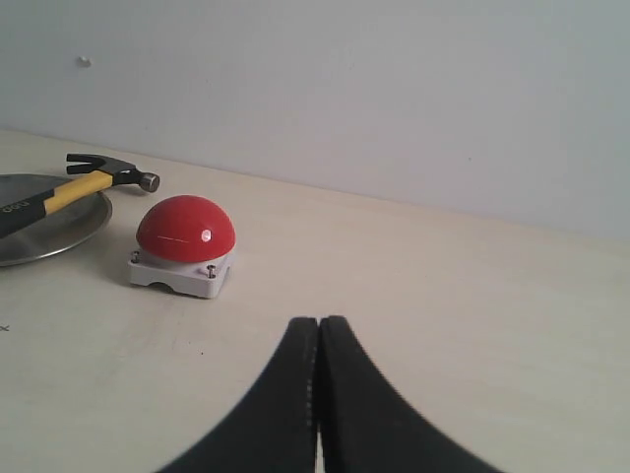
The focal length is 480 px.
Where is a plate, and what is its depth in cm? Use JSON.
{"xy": [71, 226], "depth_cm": 49.8}
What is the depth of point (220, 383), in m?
0.36
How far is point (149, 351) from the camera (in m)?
0.38
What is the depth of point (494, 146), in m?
0.65
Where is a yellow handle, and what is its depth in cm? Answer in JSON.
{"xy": [96, 181], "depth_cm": 53.6}
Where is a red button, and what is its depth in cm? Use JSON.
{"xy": [187, 229], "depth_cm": 42.8}
